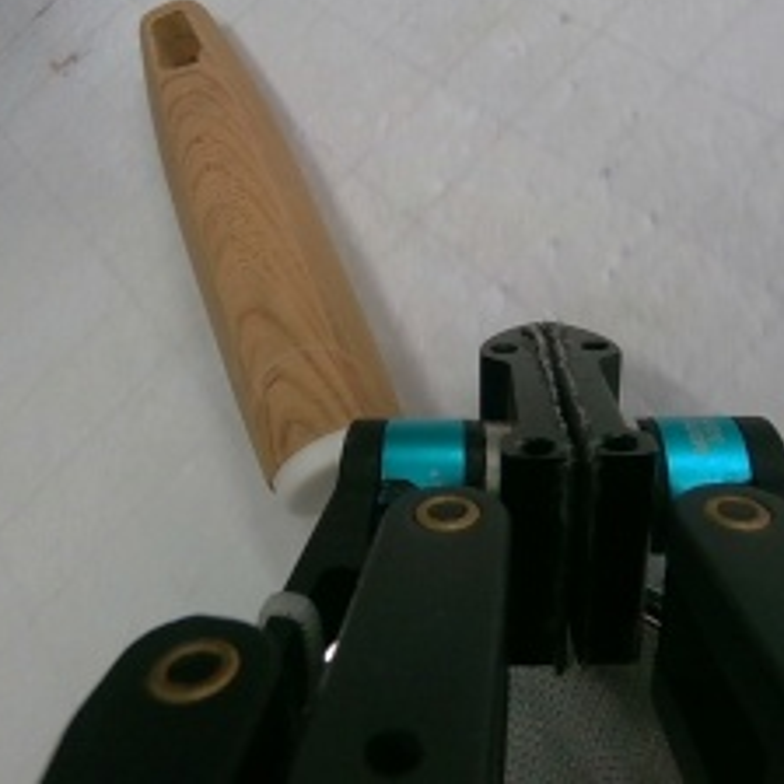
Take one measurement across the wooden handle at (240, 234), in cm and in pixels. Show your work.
True size ≈ 2.3 cm
Edges: (191, 253), (311, 207)
Size in the image = sqrt((311 - 191)^2 + (253 - 207)^2) = 129 px
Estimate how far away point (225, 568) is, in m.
0.120
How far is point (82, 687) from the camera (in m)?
0.121
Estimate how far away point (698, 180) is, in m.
0.117
